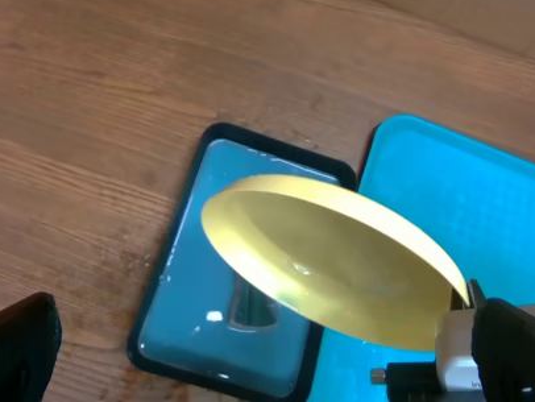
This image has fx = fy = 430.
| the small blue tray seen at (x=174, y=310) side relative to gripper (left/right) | left |
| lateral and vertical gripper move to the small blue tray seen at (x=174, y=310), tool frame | 99 millimeters to the left and 266 millimeters down |
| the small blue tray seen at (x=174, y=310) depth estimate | 454 millimeters |
